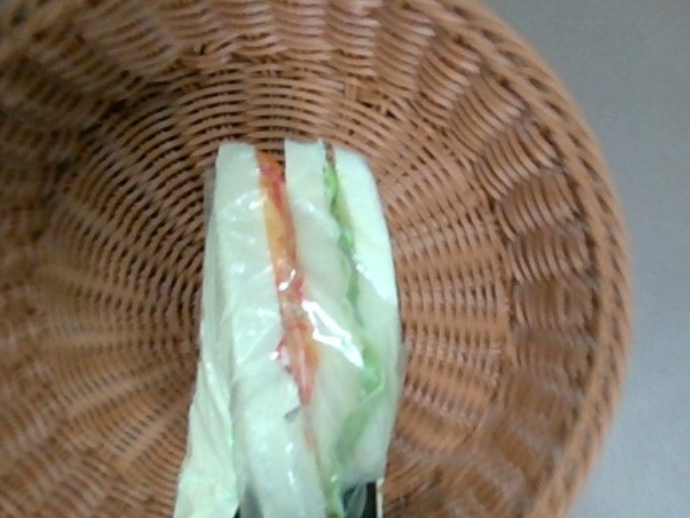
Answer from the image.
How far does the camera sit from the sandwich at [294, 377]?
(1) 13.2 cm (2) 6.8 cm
1
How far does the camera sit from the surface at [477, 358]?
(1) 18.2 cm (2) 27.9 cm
2
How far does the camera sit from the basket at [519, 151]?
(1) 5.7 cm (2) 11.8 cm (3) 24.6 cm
3
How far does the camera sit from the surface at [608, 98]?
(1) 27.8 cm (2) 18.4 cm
1
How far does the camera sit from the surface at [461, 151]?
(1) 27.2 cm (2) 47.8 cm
1
